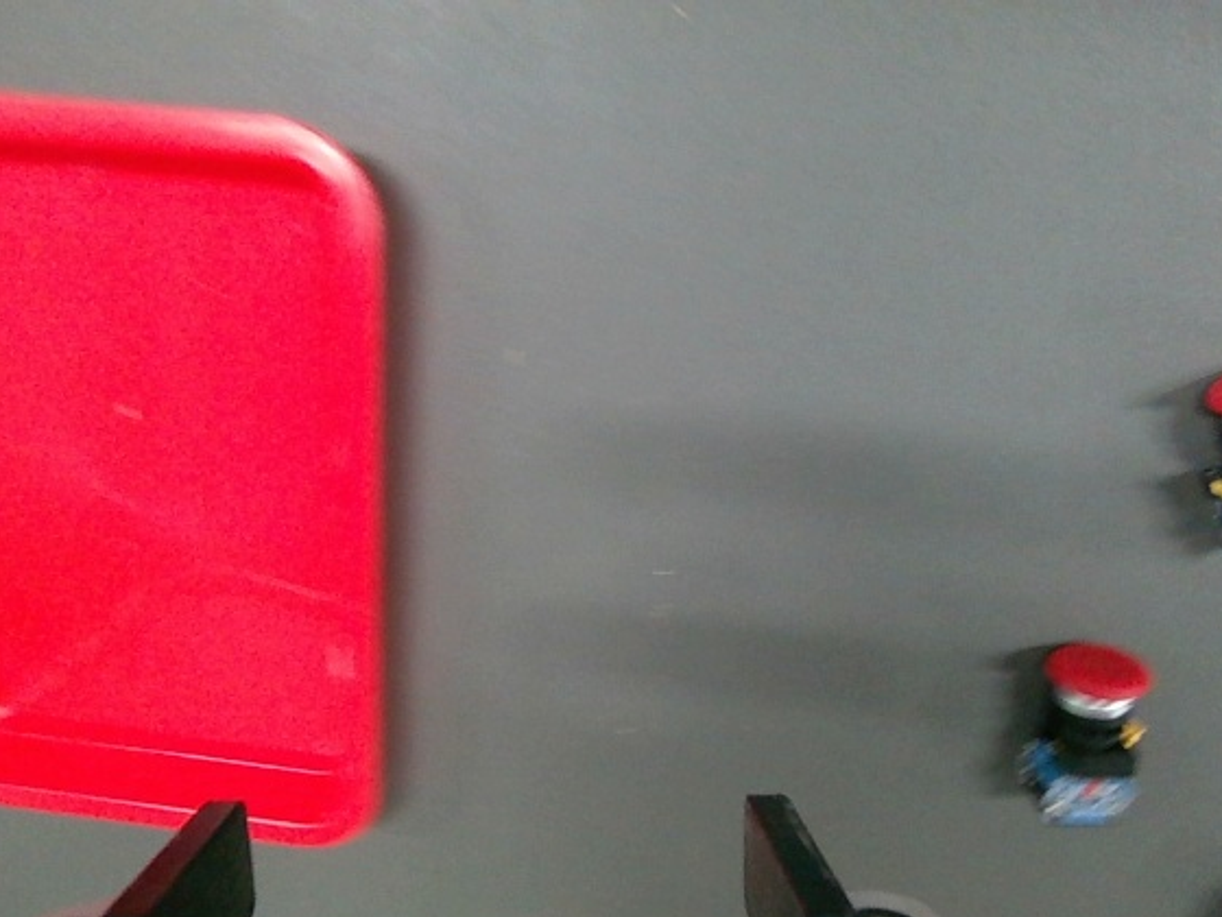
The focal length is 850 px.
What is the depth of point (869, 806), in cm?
41.9
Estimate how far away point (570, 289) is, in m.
0.345
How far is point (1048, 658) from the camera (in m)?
0.382
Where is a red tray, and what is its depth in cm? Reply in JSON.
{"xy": [118, 304], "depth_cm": 36.4}
